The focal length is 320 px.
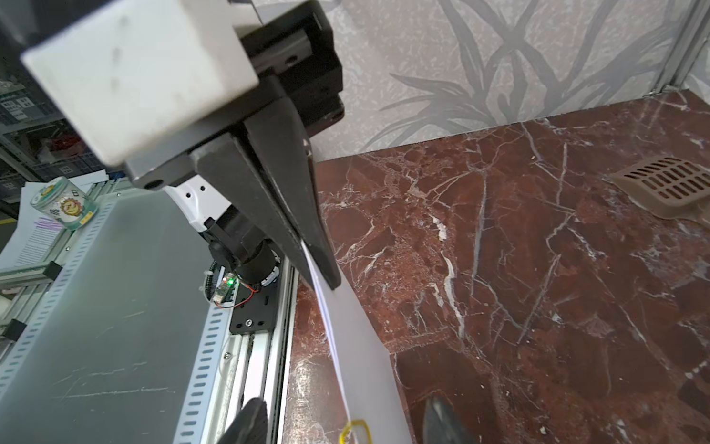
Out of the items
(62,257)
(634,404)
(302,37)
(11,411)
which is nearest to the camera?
(302,37)

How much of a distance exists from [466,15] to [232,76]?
0.632 meters

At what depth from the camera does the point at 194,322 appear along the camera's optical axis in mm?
501

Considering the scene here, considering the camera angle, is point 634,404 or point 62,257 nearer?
point 634,404

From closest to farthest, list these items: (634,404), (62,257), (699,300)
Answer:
(634,404) < (699,300) < (62,257)

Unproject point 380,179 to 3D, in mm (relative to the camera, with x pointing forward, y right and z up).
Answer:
(621, 47, 75)

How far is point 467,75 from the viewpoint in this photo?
64.4 cm

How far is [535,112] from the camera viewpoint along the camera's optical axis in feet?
2.297

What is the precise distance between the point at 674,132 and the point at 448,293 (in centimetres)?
46.1

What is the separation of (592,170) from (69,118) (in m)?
0.643

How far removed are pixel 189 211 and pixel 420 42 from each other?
485 millimetres

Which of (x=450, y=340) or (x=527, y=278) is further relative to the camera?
(x=527, y=278)

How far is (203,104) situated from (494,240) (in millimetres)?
489

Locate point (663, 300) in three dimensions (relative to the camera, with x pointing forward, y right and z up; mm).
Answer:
(391, 363, -87)

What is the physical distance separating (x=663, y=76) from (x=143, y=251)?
1052 millimetres

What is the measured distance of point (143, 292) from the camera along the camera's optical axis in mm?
561

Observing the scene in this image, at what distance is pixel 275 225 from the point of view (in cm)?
13.7

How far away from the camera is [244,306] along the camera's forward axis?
489 mm

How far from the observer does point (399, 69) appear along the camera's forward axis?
0.634m

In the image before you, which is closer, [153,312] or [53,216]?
[153,312]

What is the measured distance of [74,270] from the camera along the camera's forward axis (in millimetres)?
638

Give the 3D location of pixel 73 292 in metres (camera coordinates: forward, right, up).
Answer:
(0.596, -0.542, -0.127)

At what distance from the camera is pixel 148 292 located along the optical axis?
55.8 cm
